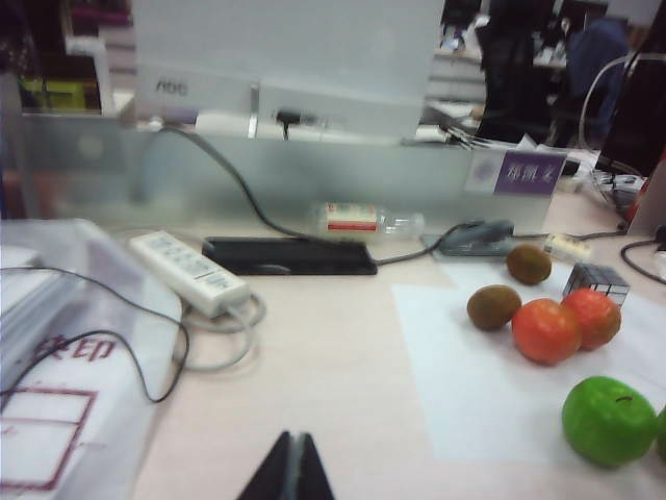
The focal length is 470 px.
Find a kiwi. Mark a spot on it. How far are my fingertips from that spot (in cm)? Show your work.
Where the fingertips would meet: at (295, 440), depth ~ 9.5 cm
Kiwi: at (493, 304), depth ~ 60.5 cm
Ahead = object depth - fingertip depth = 60.5 - 9.5 = 51.0 cm
Right of the fingertips ~ 20.3 cm
Down from the fingertips ~ 3.0 cm
Total distance = sqrt(ahead**2 + right**2 + down**2) = sqrt(51.0**2 + 20.3**2 + 3.0**2) = 55.0 cm
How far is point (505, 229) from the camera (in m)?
0.796
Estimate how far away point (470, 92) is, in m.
3.720
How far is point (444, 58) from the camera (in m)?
3.694
